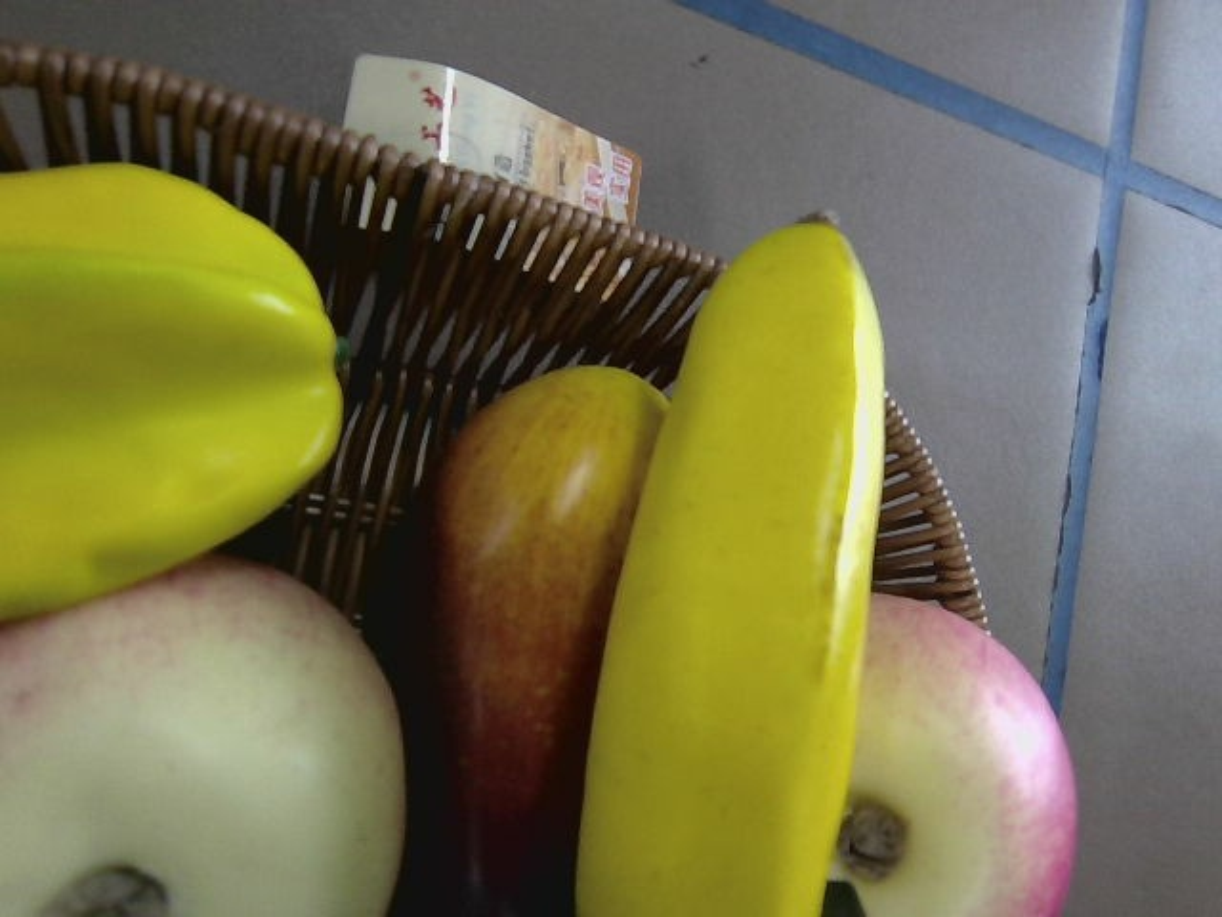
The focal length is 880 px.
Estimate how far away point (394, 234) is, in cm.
16.6
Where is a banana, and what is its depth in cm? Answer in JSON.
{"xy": [718, 759], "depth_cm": 11.6}
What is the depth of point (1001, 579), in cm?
27.7
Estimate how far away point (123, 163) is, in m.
0.14
